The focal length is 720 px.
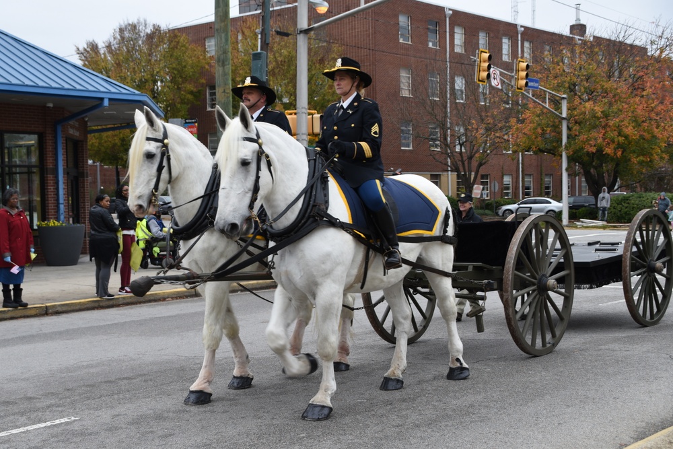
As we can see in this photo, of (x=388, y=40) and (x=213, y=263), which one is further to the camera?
(x=388, y=40)

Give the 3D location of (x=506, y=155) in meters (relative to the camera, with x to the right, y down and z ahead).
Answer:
(12.29, -5.01, 52.34)

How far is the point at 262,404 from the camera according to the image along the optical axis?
5953 mm

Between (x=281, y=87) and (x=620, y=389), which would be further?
(x=281, y=87)

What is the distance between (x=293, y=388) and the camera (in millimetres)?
6539

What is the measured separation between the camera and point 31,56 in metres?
19.0

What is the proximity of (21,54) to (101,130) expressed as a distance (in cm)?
567

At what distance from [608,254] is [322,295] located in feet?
17.2

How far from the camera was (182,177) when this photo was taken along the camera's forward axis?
625 cm

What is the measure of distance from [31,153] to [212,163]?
49.3ft

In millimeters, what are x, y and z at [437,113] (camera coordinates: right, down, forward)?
(6156, -6794, 44281)

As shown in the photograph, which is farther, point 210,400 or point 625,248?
point 625,248

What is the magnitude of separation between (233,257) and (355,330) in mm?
3932

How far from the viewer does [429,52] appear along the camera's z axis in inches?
1855

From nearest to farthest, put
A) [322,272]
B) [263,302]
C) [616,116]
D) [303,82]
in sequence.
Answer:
[322,272], [263,302], [303,82], [616,116]

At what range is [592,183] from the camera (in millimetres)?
42594

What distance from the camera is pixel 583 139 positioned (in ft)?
124

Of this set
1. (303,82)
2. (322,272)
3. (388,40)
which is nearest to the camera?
(322,272)

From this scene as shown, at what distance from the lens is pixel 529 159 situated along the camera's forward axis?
184 ft

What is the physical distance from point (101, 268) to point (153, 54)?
3450cm

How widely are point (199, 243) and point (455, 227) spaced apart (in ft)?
9.09

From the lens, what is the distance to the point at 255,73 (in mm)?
16406

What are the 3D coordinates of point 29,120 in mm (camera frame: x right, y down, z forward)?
(-8218, -2790, 19359)
